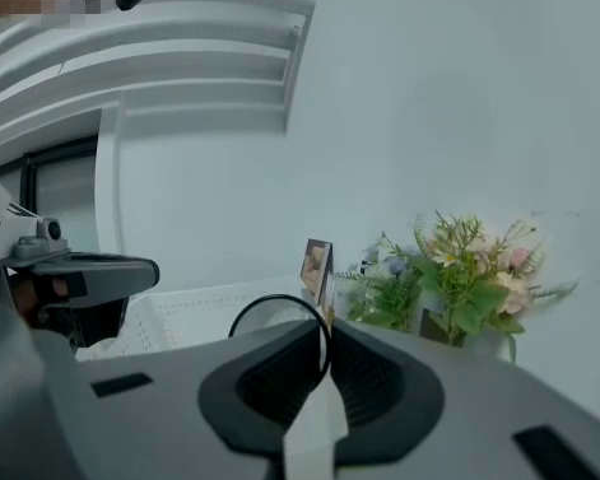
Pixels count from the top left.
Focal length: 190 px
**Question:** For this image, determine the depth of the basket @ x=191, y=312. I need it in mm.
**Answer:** 395 millimeters

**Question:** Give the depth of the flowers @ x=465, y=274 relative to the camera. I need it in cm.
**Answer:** 16.0 centimeters

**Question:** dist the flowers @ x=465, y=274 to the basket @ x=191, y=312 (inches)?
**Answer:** 19.2 inches

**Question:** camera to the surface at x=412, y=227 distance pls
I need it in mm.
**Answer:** 351 millimeters

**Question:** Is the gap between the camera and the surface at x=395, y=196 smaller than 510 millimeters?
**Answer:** yes

